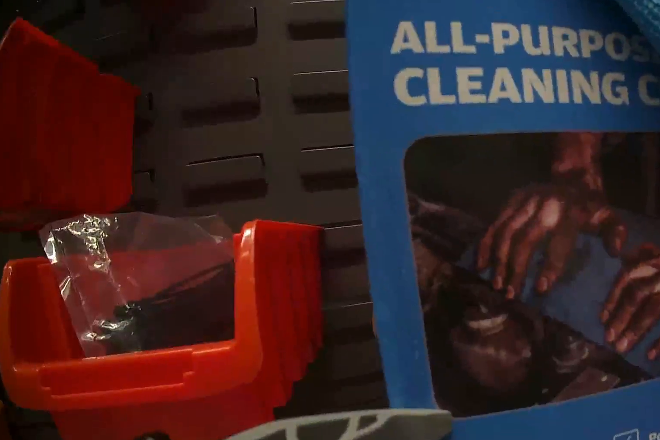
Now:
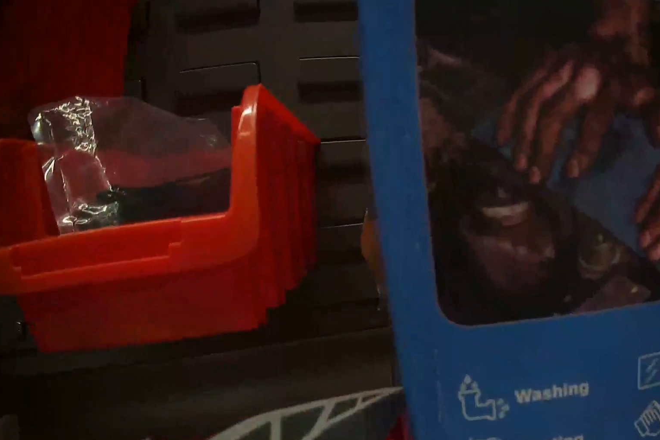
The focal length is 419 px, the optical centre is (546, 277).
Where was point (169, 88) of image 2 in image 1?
[177, 180]
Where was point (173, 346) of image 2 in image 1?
hidden
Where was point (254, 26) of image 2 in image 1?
[256, 119]
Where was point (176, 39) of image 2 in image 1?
[181, 132]
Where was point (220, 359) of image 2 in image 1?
hidden
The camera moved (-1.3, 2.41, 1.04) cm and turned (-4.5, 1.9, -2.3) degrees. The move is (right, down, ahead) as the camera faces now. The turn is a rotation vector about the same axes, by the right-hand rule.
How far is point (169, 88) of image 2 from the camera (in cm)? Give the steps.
Match in image 1: (177, 180)
Lens distortion: too large to triangulate
Estimated depth ≈ 20.4 cm
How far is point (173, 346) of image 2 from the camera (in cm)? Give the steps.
Match in image 1: hidden, so can't triangulate
Estimated depth ≈ 22.7 cm
